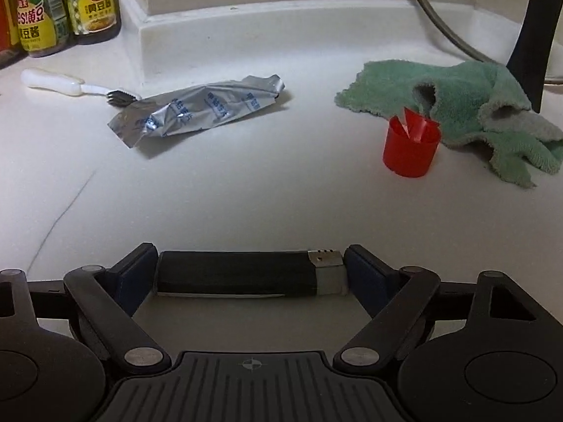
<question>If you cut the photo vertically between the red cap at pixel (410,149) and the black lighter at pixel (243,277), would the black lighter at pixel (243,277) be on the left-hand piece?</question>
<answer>Yes.</answer>
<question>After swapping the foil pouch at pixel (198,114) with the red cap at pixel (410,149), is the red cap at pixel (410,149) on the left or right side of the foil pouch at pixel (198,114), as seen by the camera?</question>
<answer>Left.</answer>
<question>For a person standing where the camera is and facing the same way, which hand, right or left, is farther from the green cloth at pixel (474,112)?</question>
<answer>Left.</answer>
